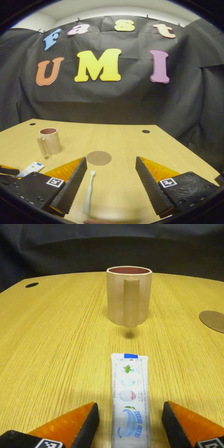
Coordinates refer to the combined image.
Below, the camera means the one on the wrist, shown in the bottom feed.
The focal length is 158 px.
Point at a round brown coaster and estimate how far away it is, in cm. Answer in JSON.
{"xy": [218, 321], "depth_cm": 30.3}
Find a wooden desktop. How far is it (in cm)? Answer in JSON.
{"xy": [15, 360], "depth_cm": 18.7}
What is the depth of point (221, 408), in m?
0.15
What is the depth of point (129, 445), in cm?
11.2
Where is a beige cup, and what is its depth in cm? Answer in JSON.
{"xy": [129, 294], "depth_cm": 19.8}
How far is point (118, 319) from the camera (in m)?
0.26
